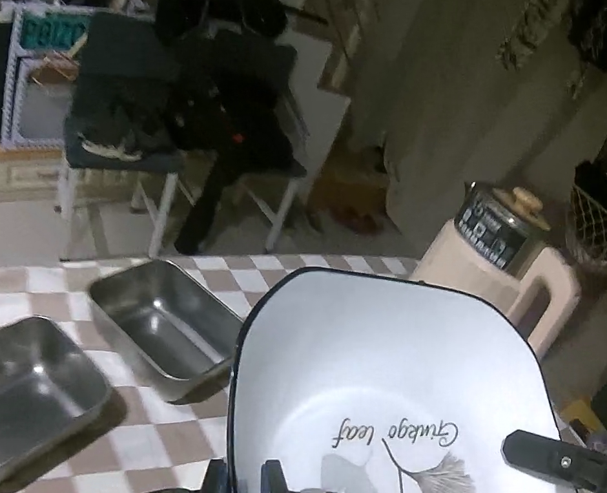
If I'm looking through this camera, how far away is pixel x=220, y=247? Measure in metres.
1.963 m
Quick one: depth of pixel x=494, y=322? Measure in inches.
8.5 in
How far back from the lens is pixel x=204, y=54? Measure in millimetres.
1754 mm
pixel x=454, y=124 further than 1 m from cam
Yes
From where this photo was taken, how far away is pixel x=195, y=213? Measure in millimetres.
1759 mm
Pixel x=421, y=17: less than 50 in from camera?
No
